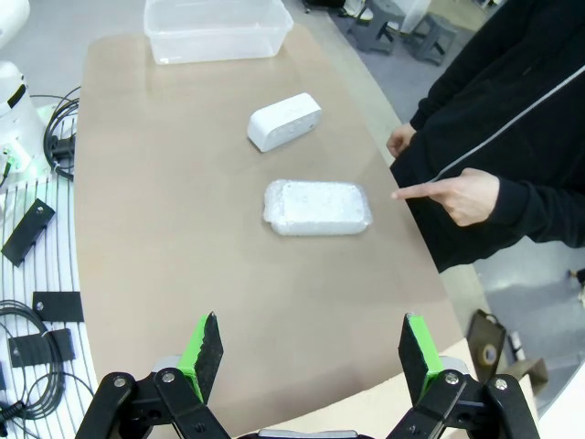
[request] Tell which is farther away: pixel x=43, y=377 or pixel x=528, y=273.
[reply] Pixel x=528, y=273
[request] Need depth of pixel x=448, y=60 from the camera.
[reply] 277.2 cm
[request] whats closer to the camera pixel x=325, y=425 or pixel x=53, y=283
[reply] Pixel x=325, y=425
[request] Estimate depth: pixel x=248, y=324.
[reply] 46.3 cm
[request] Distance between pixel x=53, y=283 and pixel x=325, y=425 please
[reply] 56.7 cm
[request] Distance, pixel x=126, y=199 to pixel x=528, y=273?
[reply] 231.3 cm
